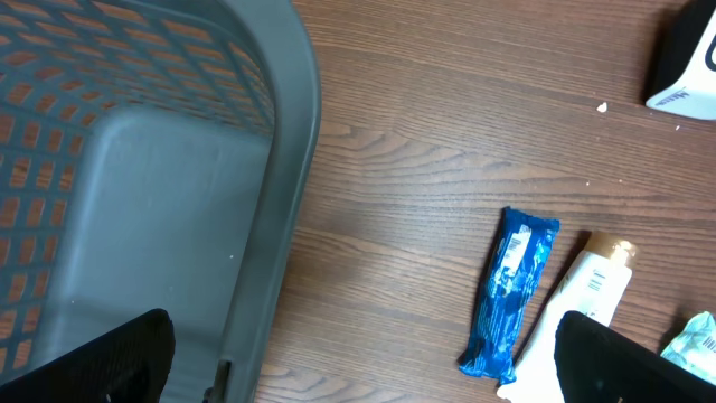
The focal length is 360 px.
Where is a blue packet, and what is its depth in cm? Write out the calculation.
Pixel: (528, 234)
Edges: (486, 375), (532, 216)
Size in the image = sqrt((532 - 486)^2 + (375 - 216)^2) = 166 px
True size: about 17.8 cm
Distance = focal length * true size / size in the image = 360 * 17.8 / 166 = 38.6 cm
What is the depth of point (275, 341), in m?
0.41
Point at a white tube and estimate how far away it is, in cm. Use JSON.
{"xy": [590, 290], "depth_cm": 37.3}
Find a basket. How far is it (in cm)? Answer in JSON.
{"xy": [160, 90], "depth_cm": 32.7}
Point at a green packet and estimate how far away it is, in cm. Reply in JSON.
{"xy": [689, 352], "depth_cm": 41.0}
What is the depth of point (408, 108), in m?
0.41
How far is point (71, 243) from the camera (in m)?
0.40
